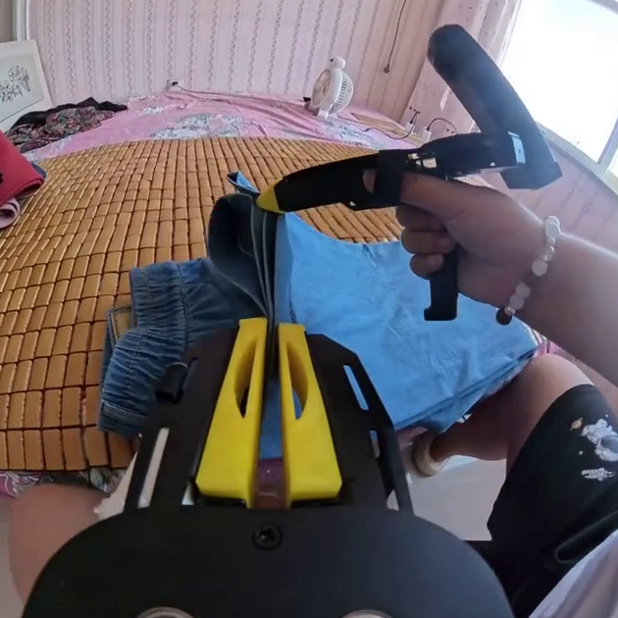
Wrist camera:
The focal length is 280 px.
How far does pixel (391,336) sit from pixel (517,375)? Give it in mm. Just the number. 332
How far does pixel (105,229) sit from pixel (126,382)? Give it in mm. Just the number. 368
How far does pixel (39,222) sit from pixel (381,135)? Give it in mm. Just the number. 1574
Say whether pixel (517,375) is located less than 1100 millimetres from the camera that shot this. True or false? true
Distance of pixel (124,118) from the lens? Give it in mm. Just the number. 974
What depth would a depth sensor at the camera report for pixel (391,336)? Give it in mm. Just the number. 389
